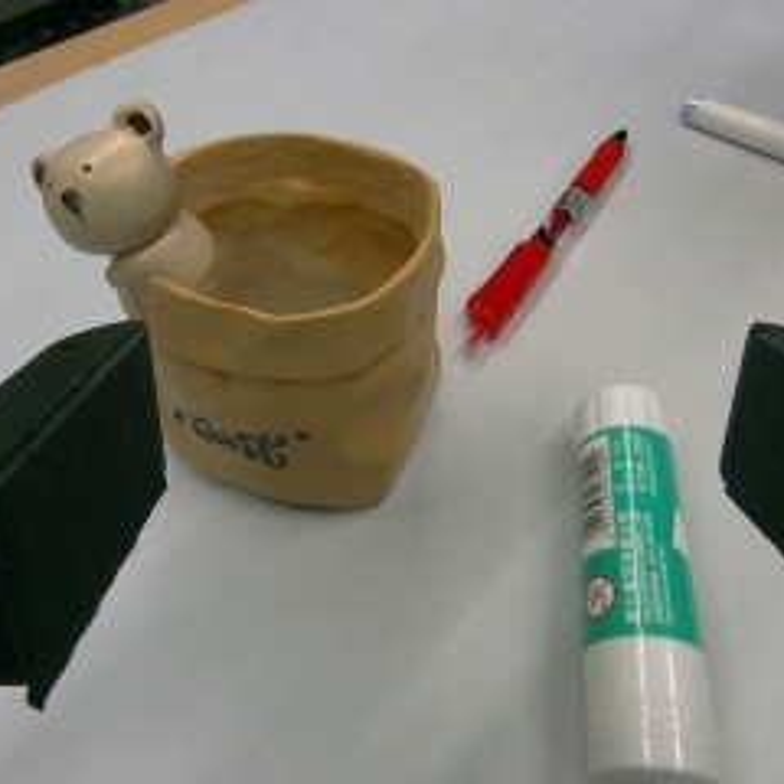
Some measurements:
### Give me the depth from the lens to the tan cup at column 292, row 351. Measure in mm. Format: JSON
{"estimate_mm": 147}

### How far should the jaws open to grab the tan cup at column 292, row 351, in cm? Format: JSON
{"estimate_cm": 6.6}

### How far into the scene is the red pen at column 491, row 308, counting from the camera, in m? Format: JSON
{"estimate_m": 0.236}

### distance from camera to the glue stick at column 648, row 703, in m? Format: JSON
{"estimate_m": 0.141}

